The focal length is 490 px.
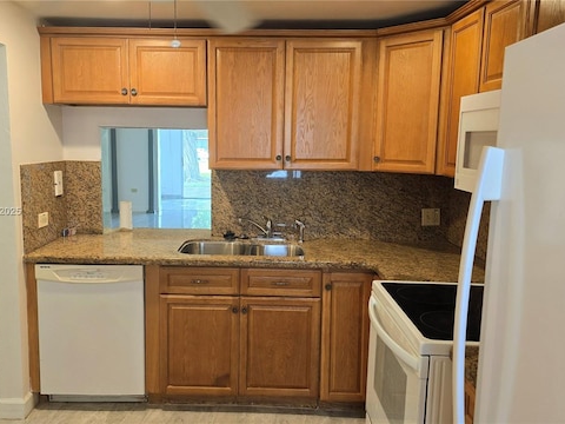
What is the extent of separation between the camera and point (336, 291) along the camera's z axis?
2724 millimetres

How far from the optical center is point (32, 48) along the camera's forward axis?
2708 mm

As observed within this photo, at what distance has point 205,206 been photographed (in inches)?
137

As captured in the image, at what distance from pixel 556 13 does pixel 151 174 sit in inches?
119

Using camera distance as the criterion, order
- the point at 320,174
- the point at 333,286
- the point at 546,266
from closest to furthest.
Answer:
1. the point at 546,266
2. the point at 333,286
3. the point at 320,174

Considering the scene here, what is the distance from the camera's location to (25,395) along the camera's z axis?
2.67 metres

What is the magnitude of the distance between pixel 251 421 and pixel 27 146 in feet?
6.59

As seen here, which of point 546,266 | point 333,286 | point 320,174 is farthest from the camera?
point 320,174

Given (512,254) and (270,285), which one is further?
(270,285)

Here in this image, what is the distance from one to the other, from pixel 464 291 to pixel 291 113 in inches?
79.7

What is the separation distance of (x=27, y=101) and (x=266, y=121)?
4.52 feet

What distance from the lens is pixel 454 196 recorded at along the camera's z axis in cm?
315

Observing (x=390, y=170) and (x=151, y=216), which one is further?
(x=151, y=216)

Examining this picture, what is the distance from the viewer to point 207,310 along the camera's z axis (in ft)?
8.93

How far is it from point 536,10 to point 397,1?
1678 millimetres

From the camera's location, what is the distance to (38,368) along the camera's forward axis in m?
2.71

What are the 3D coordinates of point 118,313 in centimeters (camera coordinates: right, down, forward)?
(-93, 58, 269)

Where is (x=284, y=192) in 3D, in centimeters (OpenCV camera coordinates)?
(1, -13, 330)

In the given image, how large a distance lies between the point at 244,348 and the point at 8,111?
1807mm

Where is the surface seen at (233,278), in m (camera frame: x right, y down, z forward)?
(-0.27, 0.37, 2.70)

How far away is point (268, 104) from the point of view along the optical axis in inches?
115

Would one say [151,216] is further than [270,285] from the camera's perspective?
Yes

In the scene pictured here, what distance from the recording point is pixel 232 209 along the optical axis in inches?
130
